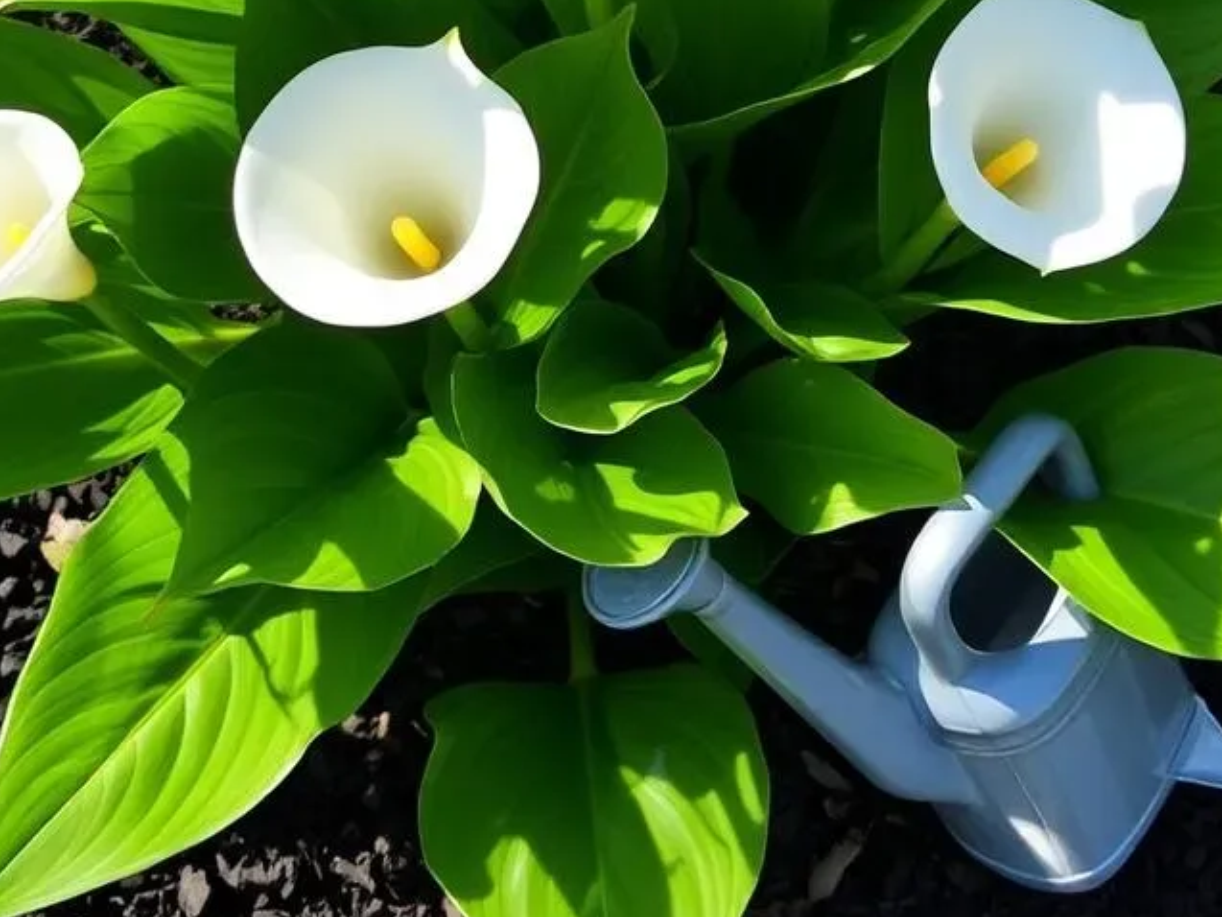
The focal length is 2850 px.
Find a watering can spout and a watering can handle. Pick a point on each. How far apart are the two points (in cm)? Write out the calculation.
Watering can spout: at (787, 668), depth ≈ 97.4 cm
Watering can handle: at (979, 526), depth ≈ 92.2 cm
Offset across the image ≈ 8.1 cm
Depth offset = 97.4 − 92.2 = 5.2 cm
Straight-line distance = √(offset across the image² + depth offset²) = √(8.1² + 5.2²) = 9.6 cm
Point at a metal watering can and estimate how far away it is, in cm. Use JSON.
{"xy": [975, 680], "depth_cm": 98.1}
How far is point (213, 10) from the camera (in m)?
1.015
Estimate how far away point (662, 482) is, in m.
0.952
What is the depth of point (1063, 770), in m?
1.018
